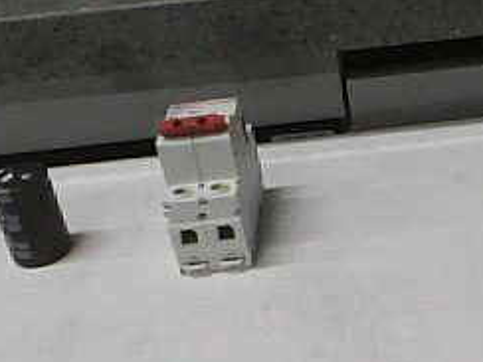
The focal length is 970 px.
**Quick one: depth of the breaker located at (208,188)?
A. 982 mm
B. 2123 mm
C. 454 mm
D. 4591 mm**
C.

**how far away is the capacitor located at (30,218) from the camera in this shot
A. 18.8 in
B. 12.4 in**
A.

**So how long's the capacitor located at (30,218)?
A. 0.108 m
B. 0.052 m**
B.

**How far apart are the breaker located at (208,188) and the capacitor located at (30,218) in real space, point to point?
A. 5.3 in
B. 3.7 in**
B.

